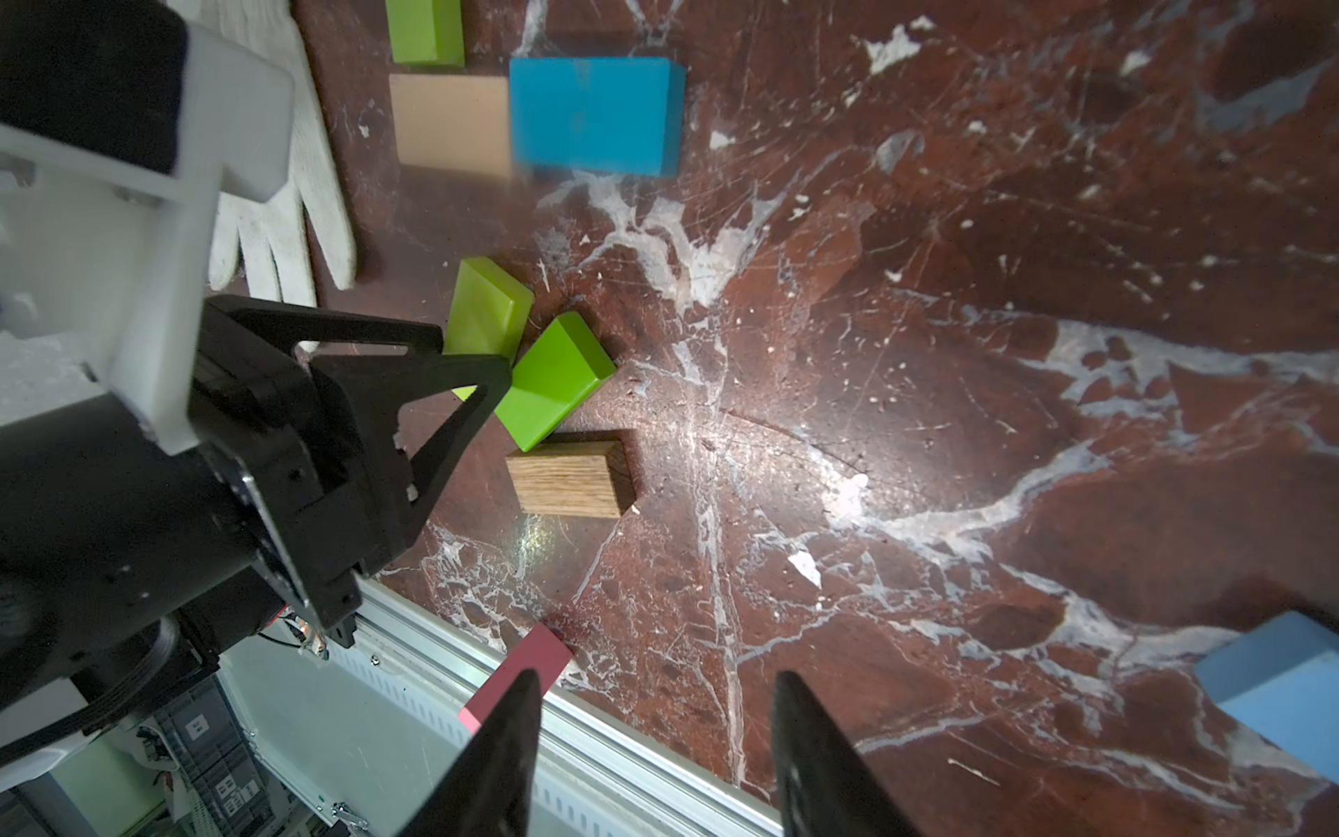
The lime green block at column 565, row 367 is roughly 30 mm across.
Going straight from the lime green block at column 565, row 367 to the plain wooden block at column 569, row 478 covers 49 mm.
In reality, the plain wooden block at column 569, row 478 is 32 mm wide.
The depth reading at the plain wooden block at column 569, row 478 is 211 mm.
